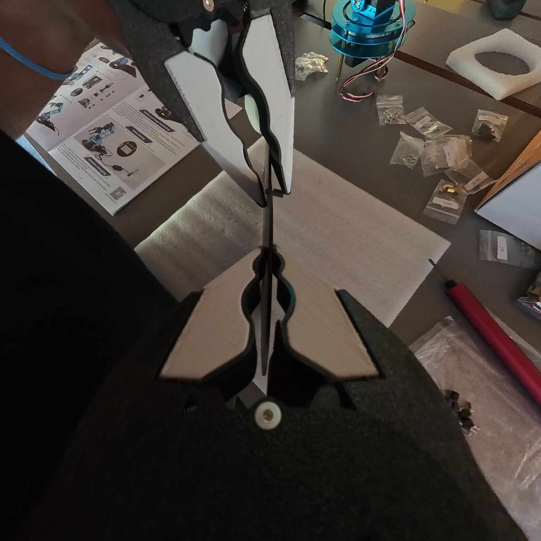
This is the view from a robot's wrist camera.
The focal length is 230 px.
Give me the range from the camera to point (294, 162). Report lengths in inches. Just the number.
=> 13.8
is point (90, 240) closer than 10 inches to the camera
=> yep
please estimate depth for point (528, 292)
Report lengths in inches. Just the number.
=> 9.8
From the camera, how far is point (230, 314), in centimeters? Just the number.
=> 8.4
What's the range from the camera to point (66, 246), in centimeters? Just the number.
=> 13.9
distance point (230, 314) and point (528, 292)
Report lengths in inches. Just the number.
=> 13.3
